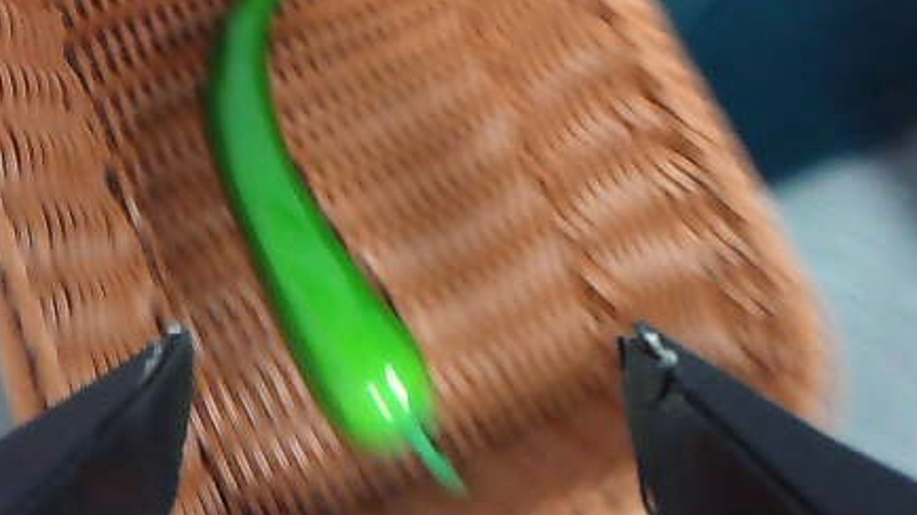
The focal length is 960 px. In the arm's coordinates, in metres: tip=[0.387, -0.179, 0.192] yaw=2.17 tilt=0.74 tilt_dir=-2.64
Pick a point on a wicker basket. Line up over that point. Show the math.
Wicker basket: at (607, 207)
Where the gripper would land: (365, 451)
Offset right in the image: about 0.073 m
Offset up in the image: about 0.074 m
Image right, in the arm's axes = (cos(yaw), sin(yaw)) = (cos(2.17), sin(2.17)) = (-0.564, 0.826)
Image up, in the arm's axes = (-sin(yaw), cos(yaw)) = (-0.826, -0.564)
Move = offset right * image right + offset up * image up = 0.073 * (-0.564, 0.826) + 0.074 * (-0.826, -0.564) = (-0.102, 0.019) m
Target = tip + move = (0.387, -0.179) + (-0.102, 0.019) = (0.285, -0.160) m
Distance to move = sqrt((-0.102)^2 + 0.019^2) = 0.104 m
Lined up before moving (within 0.02 m)? 0.104 >= 0.02, so no
